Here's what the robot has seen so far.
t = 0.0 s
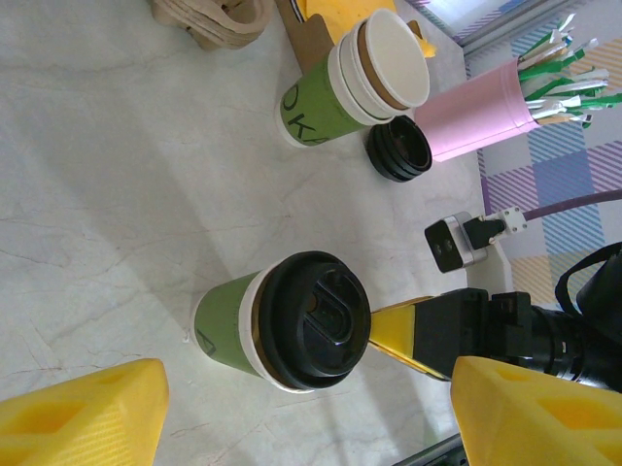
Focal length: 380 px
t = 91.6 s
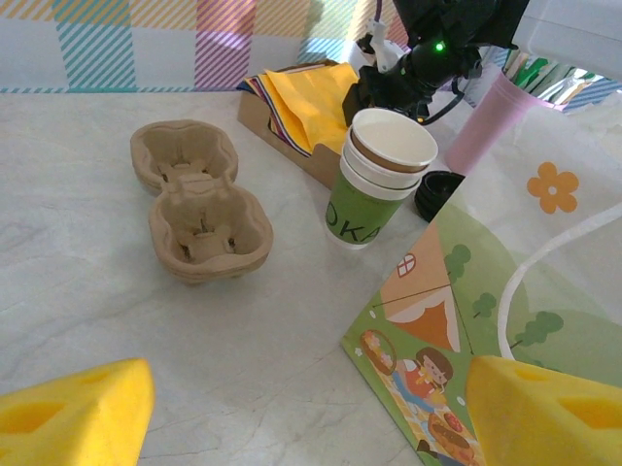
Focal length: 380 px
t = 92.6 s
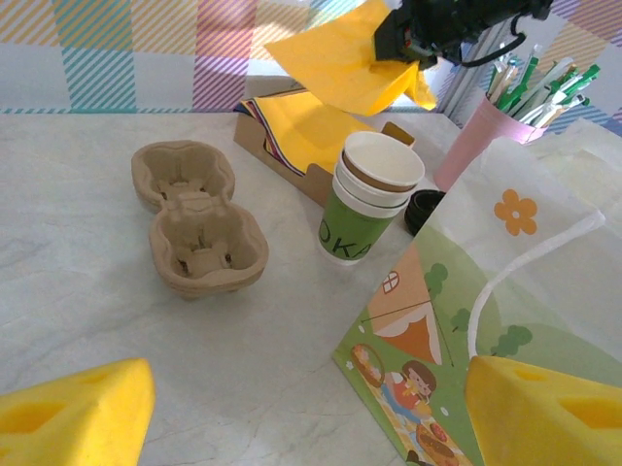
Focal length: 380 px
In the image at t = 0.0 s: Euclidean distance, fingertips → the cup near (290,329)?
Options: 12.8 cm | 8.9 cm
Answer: 12.8 cm
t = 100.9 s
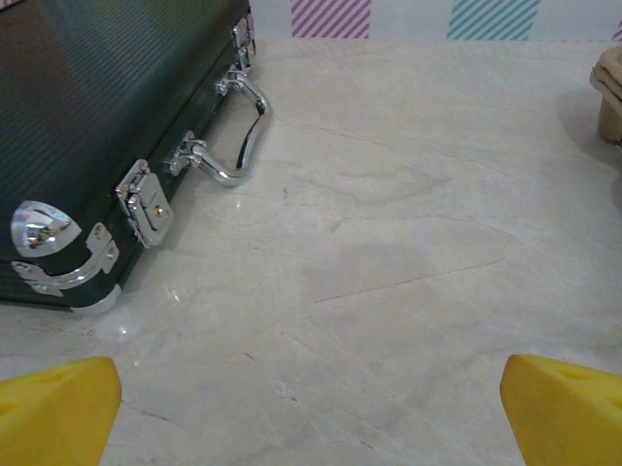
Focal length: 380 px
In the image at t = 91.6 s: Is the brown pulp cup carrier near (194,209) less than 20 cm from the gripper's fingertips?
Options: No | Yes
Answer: No
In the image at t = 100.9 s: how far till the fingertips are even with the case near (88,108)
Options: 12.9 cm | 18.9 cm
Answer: 12.9 cm
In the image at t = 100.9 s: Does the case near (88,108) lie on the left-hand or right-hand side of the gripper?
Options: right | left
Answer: left
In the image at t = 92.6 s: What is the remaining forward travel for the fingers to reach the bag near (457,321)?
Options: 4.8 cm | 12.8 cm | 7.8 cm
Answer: 12.8 cm
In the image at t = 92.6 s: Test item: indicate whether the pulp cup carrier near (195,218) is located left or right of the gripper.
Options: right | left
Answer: left
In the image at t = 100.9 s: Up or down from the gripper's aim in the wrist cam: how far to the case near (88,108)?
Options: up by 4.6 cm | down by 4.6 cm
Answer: up by 4.6 cm
